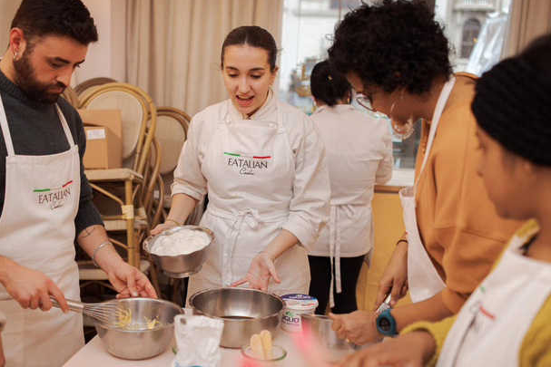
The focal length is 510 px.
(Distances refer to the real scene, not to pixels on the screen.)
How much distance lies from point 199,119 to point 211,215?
1.26 feet

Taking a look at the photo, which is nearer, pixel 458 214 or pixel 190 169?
pixel 458 214

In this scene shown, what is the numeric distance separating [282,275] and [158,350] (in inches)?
31.7

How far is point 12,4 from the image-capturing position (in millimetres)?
2799

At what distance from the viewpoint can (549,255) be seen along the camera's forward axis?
75cm

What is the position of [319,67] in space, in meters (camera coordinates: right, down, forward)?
(0.23, -0.61, 2.72)

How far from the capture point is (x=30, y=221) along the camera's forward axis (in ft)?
4.35

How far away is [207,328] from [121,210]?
2169mm

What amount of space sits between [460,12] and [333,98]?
67.7 inches

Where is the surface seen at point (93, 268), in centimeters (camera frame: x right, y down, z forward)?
(-97, 46, 265)

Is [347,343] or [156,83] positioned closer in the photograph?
[347,343]

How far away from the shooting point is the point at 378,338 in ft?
3.95

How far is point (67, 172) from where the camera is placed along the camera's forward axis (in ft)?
4.73

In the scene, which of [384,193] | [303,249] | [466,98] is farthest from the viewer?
[384,193]

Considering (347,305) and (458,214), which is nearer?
(458,214)

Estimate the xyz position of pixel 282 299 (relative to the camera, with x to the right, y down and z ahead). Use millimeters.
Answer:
(19, 315, 1370)

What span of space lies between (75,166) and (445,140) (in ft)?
3.42

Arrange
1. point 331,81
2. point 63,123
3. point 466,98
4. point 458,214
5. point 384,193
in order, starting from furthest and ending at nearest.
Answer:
1. point 384,193
2. point 331,81
3. point 63,123
4. point 466,98
5. point 458,214

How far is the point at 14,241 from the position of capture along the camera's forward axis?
4.24 ft

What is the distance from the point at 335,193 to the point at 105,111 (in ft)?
4.67

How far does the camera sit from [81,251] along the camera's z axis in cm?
292

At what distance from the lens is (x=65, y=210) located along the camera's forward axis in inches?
56.1

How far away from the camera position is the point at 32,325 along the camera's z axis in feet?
4.39
